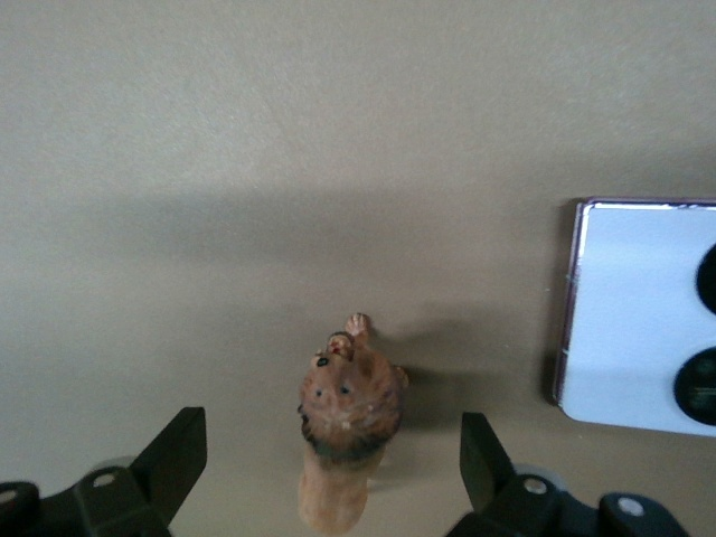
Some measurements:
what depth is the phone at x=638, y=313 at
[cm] About 14.7 cm from the camera.
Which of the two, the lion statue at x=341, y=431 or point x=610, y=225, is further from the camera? I think point x=610, y=225.
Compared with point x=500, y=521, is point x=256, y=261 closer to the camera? nope
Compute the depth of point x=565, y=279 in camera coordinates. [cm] Roughly 16.5 cm from the viewpoint.
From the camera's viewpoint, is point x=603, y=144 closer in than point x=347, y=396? nope
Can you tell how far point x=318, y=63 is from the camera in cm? Around 16.4 cm.
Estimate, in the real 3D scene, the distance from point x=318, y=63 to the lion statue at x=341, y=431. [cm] I get 13.2 cm.
